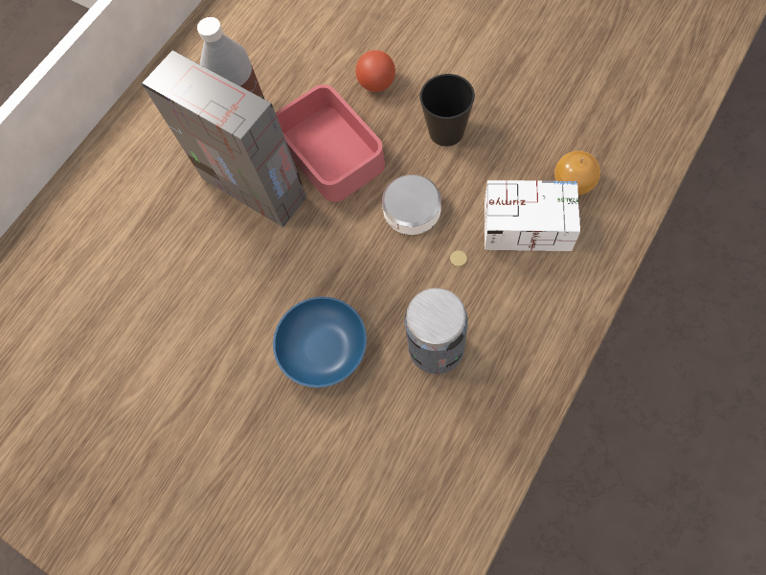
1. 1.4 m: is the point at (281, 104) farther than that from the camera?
No.
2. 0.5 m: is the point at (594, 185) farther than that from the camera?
Yes.
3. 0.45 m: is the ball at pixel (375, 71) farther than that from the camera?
Yes.
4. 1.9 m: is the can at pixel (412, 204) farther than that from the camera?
No.
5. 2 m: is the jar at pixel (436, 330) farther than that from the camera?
No.
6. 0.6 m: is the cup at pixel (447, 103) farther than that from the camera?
Yes.
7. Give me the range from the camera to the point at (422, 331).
0.768 m.
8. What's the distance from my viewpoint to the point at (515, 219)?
0.891 m.
